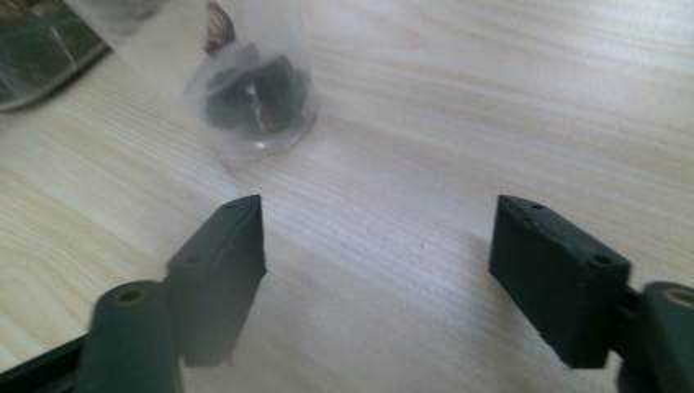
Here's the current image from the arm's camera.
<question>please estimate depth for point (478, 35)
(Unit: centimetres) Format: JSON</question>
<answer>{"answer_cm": 16.2}</answer>
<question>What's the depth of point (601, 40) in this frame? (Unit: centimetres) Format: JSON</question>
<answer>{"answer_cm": 15.3}</answer>
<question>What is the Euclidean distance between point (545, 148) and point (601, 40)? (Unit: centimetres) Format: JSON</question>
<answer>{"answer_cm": 6.4}</answer>
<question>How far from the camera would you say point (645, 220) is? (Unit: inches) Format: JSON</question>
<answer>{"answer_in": 4.6}</answer>
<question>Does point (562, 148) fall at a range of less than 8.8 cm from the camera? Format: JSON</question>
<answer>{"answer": false}</answer>
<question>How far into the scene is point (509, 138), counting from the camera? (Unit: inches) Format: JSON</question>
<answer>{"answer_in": 5.4}</answer>
